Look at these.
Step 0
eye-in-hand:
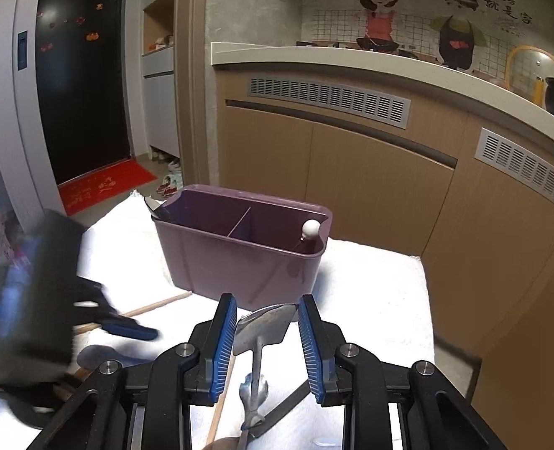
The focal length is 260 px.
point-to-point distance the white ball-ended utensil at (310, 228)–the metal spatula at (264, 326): 172 mm
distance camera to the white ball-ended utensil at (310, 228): 272 mm
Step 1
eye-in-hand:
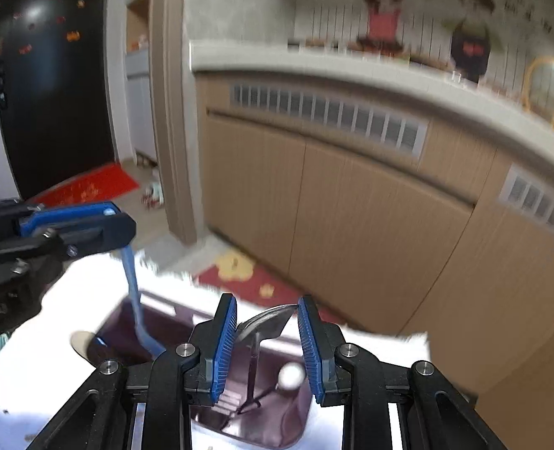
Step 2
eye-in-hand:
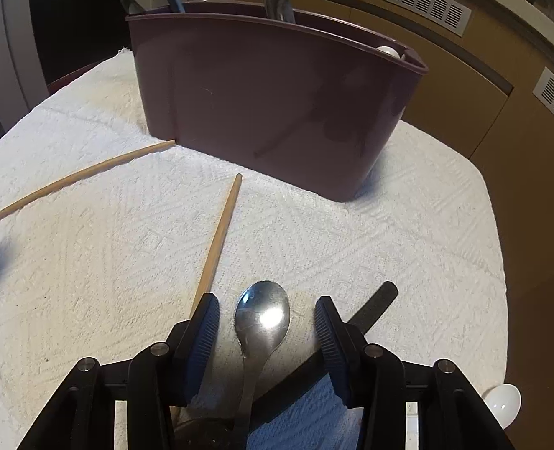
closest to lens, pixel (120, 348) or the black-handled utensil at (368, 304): Pixel (120, 348)
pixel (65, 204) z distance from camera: 137 mm
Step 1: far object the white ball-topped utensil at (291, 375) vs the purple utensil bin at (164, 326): The purple utensil bin
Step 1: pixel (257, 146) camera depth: 763 mm
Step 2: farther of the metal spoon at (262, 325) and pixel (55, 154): Pixel (55, 154)
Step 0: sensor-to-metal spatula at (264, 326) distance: 111 mm
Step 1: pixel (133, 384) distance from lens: 58 mm
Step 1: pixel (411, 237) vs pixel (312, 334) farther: Pixel (411, 237)
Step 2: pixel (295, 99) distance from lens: 125 mm
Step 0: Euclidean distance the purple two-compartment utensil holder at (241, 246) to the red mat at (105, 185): 1964 mm
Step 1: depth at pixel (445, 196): 457 mm
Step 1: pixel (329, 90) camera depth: 531 mm
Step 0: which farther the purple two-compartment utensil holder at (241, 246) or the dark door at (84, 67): The dark door
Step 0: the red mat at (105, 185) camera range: 1671 mm
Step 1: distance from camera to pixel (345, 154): 582 mm
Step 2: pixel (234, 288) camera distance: 128 mm
